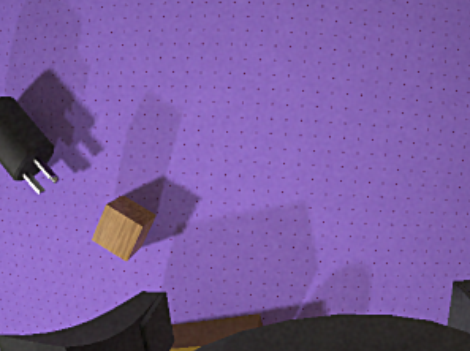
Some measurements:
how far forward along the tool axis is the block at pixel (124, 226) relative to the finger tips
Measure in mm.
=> 95 millimeters
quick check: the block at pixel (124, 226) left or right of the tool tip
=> left
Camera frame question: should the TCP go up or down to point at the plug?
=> up
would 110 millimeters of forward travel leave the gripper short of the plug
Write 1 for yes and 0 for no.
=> 0
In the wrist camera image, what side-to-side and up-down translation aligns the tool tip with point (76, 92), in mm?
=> left by 133 millimeters, up by 70 millimeters
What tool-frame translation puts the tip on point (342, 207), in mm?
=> right by 24 millimeters, up by 0 millimeters, forward by 120 millimeters
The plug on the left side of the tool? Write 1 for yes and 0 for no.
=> 1
